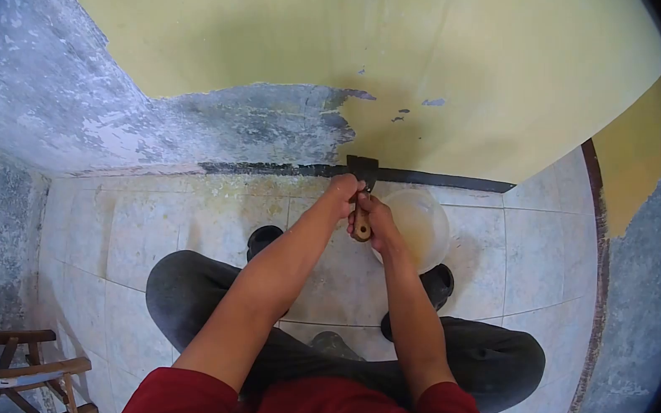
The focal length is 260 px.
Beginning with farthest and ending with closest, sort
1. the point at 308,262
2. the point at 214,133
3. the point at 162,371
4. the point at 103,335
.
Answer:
the point at 103,335
the point at 214,133
the point at 308,262
the point at 162,371

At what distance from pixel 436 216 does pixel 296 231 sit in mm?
377

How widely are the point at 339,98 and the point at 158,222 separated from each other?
2.551 feet

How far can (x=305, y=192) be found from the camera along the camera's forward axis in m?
0.806

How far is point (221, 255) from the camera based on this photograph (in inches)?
29.64

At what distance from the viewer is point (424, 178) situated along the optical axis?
2.486 feet

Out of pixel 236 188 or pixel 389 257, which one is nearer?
pixel 389 257

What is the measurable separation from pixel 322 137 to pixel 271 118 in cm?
13.1

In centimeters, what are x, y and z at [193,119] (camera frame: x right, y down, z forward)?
(-30.0, -19.7, 48.8)

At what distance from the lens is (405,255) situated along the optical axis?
0.435 meters

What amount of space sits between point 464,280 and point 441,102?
0.588 m

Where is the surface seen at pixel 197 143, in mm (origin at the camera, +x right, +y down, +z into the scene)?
(-351, -169, 603)

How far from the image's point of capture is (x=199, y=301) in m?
0.275

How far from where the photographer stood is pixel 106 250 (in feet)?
2.465

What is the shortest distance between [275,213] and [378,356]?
563mm

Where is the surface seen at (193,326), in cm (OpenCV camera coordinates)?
(-17.0, 15.3, 26.5)

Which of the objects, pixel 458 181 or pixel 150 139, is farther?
pixel 458 181

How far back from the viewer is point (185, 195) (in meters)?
0.809

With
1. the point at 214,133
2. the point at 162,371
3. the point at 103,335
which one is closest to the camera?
the point at 162,371

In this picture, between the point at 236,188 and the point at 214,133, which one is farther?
the point at 236,188

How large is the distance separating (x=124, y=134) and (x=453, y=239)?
1051mm

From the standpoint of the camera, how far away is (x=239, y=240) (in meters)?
0.771

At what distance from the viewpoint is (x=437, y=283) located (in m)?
0.682
